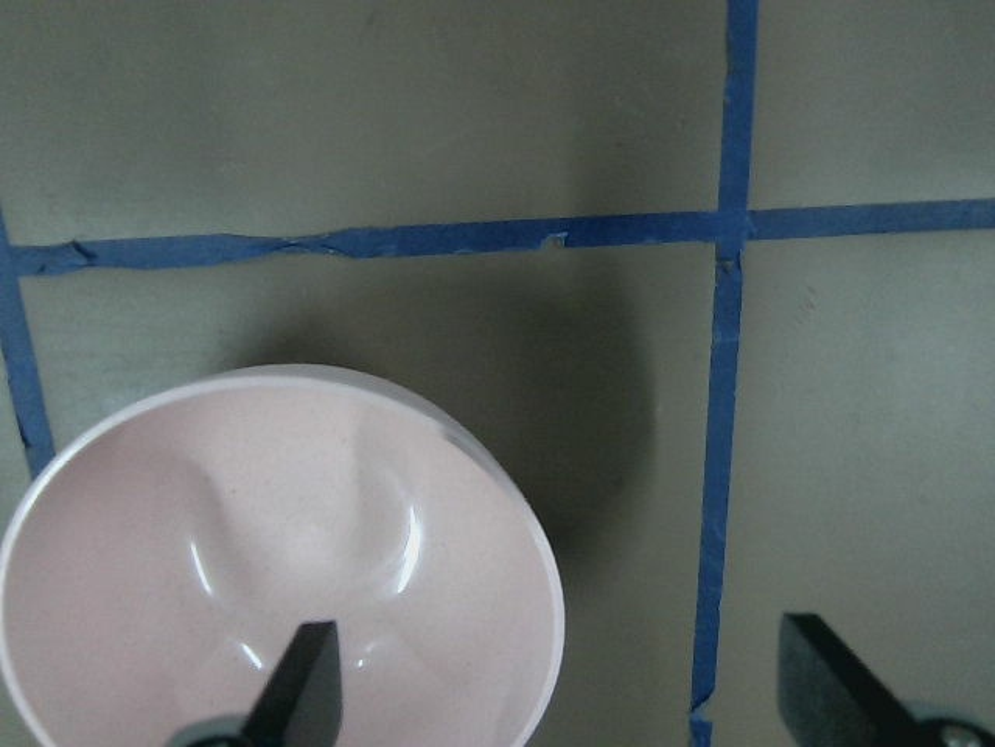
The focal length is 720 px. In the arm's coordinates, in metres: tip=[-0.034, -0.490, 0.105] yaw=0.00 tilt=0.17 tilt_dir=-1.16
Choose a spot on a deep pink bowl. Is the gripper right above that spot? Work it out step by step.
Deep pink bowl: at (235, 528)
Going straight down, the gripper lands at: (534, 551)
Error right in the picture ≈ -0.100 m
Error up in the picture ≈ -0.016 m (measured in the arm's xy plane; from this camera angle, the point appears above the landing spot)
Picture right, in the arm's axes = (cos(yaw), sin(yaw)) = (cos(0.00), sin(0.00)) = (1.000, 0.000)
Picture up, in the arm's axes = (-sin(yaw), cos(yaw)) = (0.000, 1.000)
Move = error right * picture right + error up * picture up = -0.100 * (1.000, 0.000) + (-0.016) * (0.000, 1.000) = (-0.100, -0.016) m
Goal = tip + move = (-0.034, -0.490) + (-0.100, -0.016) = (-0.134, -0.506) m
Distance to move = sqrt((-0.100)^2 + (-0.016)^2) = 0.101 m
Lined up (within 0.02 m)? 0.101 >= 0.02, so no
